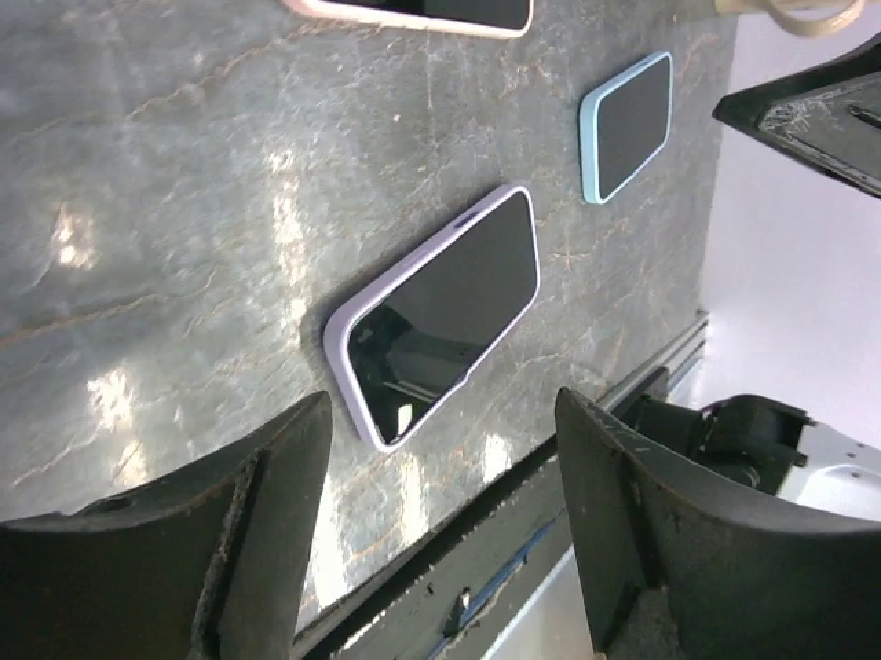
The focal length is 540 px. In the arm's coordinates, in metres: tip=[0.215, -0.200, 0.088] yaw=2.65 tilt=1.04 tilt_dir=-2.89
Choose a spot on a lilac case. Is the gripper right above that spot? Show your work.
Lilac case: at (344, 319)
Going straight down, the gripper lands at: (270, 349)
Gap right in the picture ≈ 0.028 m
Gap up in the picture ≈ 0.008 m
Picture right, in the arm's axes = (cos(yaw), sin(yaw)) = (cos(2.65), sin(2.65)) = (-0.882, 0.472)
Picture up, in the arm's axes = (-sin(yaw), cos(yaw)) = (-0.472, -0.882)
Move = gap right × picture right + gap up × picture up = 0.028 × (-0.882, 0.472) + 0.008 × (-0.472, -0.882) = (-0.028, 0.006) m
Goal = tip + move = (0.215, -0.200) + (-0.028, 0.006) = (0.187, -0.194) m
Length of the move = √((-0.028)² + 0.006²) = 0.029 m
Lined up (within 0.02 m)? 0.029 ≥ 0.02, so no
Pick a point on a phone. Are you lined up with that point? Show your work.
Phone: at (408, 340)
Going straight down, the gripper lands at: (270, 349)
Gap right in the picture ≈ 0.063 m
Gap up in the picture ≈ -0.008 m
Picture right, in the arm's axes = (cos(yaw), sin(yaw)) = (cos(2.65), sin(2.65)) = (-0.882, 0.472)
Picture up, in the arm's axes = (-sin(yaw), cos(yaw)) = (-0.472, -0.882)
Move = gap right × picture right + gap up × picture up = 0.063 × (-0.882, 0.472) + (-0.008) × (-0.472, -0.882) = (-0.052, 0.037) m
Goal = tip + move = (0.215, -0.200) + (-0.052, 0.037) = (0.163, -0.163) m
Length of the move = √((-0.052)² + 0.037²) = 0.064 m
Lined up (within 0.02 m)? 0.064 ≥ 0.02, so no
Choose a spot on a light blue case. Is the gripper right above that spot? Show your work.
Light blue case: at (588, 113)
Going straight down, the gripper lands at: (270, 349)
Gap right in the picture ≈ 0.239 m
Gap up in the picture ≈ 0.105 m
Picture right, in the arm's axes = (cos(yaw), sin(yaw)) = (cos(2.65), sin(2.65)) = (-0.882, 0.472)
Picture up, in the arm's axes = (-sin(yaw), cos(yaw)) = (-0.472, -0.882)
Move = gap right × picture right + gap up × picture up = 0.239 × (-0.882, 0.472) + 0.105 × (-0.472, -0.882) = (-0.260, 0.020) m
Goal = tip + move = (0.215, -0.200) + (-0.260, 0.020) = (-0.045, -0.180) m
Length of the move = √((-0.260)² + 0.020²) = 0.261 m
Lined up (within 0.02 m)? 0.261 ≥ 0.02, so no
